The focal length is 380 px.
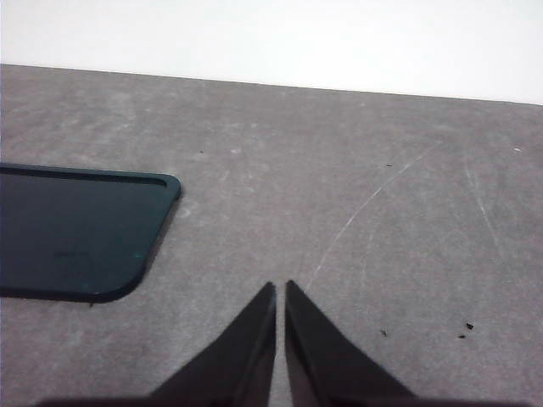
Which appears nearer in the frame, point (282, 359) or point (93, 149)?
point (282, 359)

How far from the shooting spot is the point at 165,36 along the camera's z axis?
63.3 cm

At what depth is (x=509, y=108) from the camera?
65.2 centimetres

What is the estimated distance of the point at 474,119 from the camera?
0.59 meters

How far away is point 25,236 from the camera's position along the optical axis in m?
0.30

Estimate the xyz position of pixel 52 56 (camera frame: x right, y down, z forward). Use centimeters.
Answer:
(-38.7, -25.1, 65.8)

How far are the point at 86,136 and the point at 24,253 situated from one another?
0.695ft

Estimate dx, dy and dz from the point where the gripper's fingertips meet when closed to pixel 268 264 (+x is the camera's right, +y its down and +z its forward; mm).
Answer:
(-9, 19, 172)

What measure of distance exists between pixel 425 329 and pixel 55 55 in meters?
0.71

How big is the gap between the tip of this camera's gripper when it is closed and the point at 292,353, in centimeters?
2.4

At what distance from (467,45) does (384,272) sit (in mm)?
499

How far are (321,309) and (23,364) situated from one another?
180 millimetres

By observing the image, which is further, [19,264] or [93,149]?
[93,149]

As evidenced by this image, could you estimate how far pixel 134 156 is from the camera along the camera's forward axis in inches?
16.78

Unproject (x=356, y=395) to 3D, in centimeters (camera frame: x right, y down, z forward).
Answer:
(1.3, 3.3, 6.6)

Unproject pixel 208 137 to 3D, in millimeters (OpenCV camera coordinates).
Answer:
(-88, -81, 479)

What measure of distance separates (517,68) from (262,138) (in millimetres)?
464

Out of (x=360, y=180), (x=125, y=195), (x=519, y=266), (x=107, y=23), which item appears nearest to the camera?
(x=519, y=266)

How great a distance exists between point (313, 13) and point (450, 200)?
0.38 metres

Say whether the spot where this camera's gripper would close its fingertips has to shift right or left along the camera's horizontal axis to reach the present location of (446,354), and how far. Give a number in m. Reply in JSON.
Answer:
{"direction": "right", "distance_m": 0.104}

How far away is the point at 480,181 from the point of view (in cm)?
43.0

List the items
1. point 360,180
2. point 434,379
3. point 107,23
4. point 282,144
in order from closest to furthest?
point 434,379 → point 360,180 → point 282,144 → point 107,23

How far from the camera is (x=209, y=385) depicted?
70mm

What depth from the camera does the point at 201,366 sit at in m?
0.08

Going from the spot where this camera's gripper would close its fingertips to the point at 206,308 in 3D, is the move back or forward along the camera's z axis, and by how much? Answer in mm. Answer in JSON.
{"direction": "forward", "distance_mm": 134}

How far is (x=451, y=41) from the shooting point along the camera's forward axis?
0.62 metres

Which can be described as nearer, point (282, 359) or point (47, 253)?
point (282, 359)
